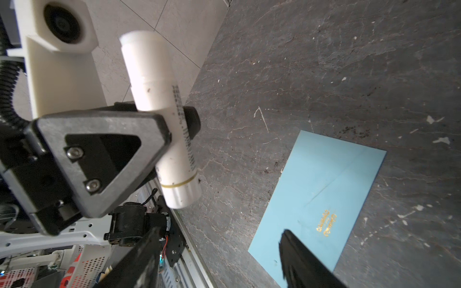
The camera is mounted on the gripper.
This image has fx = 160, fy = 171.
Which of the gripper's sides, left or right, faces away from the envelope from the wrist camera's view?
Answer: Left.
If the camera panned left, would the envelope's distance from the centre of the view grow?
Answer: Yes.
